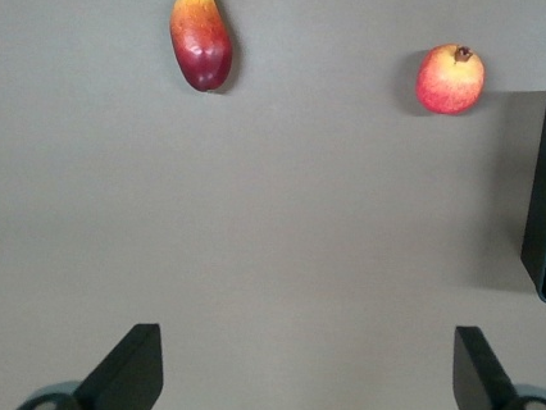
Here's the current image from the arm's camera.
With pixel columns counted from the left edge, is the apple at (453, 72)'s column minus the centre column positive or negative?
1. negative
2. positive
2
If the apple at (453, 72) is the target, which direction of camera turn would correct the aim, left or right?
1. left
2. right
2
